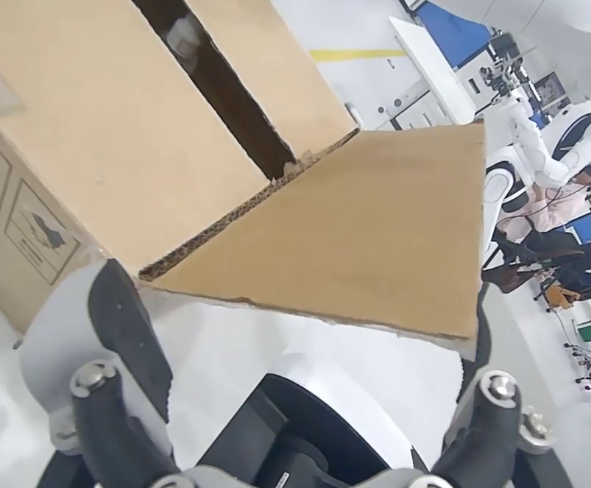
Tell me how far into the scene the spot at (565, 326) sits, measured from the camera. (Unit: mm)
Somewhere near 4589 mm.

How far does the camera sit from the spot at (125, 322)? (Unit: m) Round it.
0.10 m.

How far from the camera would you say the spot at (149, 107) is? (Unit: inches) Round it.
Roughly 7 in.

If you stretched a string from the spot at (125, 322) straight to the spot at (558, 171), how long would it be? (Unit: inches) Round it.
The distance is about 72 in.

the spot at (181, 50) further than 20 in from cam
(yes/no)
no

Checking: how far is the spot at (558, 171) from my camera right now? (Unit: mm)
The camera is 1458 mm from the spot at (558, 171).

